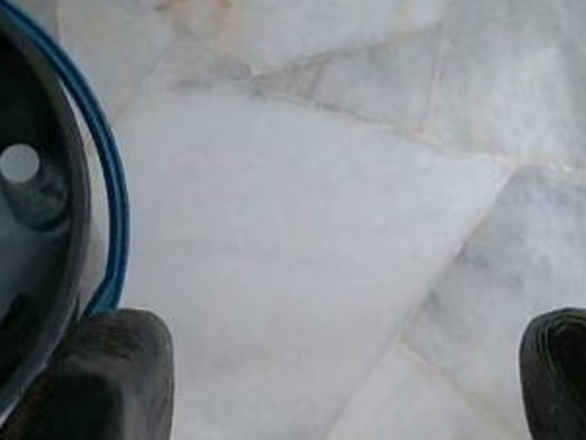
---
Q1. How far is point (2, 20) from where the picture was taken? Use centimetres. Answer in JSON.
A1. {"answer_cm": 41.9}

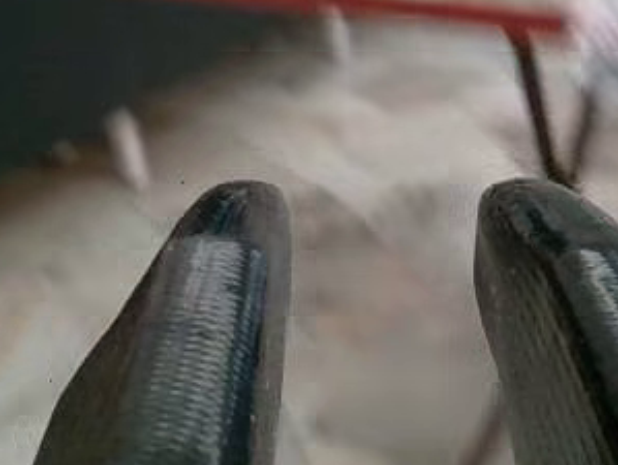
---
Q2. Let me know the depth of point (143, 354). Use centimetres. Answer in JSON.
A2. {"answer_cm": 6.7}

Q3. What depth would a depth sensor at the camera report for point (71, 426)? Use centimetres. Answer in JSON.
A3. {"answer_cm": 6.7}

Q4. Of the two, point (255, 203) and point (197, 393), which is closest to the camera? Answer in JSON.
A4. {"answer": "point (197, 393)"}

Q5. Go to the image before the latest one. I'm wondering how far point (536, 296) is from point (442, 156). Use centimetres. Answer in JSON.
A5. {"answer_cm": 15.0}

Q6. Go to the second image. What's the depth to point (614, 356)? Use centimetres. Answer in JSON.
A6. {"answer_cm": 6.4}

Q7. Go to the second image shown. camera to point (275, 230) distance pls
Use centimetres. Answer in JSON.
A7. {"answer_cm": 8.5}

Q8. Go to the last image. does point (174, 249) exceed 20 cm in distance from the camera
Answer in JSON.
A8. {"answer": false}

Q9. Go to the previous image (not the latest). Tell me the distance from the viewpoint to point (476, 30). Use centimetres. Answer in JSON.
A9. {"answer_cm": 75.0}

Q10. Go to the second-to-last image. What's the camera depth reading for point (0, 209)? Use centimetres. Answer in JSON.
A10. {"answer_cm": 65.6}

